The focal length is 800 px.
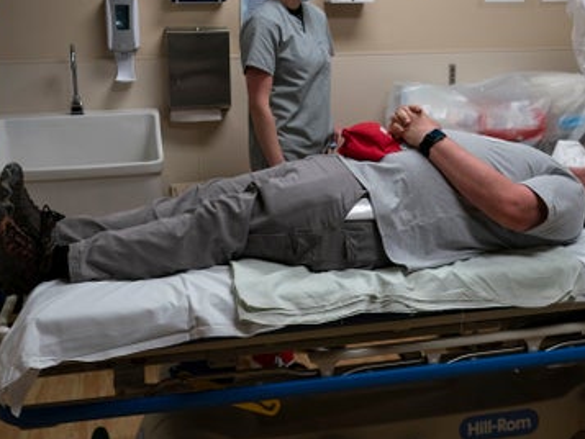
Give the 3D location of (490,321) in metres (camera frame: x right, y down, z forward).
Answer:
(0.49, 0.25, 1.99)

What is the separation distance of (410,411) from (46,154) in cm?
191

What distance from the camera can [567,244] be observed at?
2.06 m

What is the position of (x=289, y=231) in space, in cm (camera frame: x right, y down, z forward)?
(-1, 3, 194)

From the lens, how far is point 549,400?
7.17ft

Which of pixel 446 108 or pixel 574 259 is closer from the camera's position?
pixel 574 259

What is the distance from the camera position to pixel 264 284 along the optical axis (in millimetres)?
1800

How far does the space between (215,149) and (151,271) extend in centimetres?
164

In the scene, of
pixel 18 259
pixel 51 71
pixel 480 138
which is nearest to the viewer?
pixel 18 259

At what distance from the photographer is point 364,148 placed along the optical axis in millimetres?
2143

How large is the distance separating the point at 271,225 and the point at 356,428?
57 centimetres

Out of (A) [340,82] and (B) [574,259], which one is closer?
(B) [574,259]

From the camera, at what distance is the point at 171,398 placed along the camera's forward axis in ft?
5.92

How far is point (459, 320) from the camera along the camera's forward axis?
1.92 metres

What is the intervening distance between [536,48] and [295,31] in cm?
152

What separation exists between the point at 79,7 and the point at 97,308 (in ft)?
6.28

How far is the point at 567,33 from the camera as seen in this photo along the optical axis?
3.77 meters

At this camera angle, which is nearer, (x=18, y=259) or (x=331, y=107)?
(x=18, y=259)

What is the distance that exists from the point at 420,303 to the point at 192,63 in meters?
1.82

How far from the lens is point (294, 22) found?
2793 millimetres

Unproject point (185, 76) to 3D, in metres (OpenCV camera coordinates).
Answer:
(-0.44, -0.60, 3.31)

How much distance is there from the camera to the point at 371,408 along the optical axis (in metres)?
2.13

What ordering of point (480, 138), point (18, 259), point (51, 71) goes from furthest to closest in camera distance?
point (51, 71) > point (480, 138) > point (18, 259)
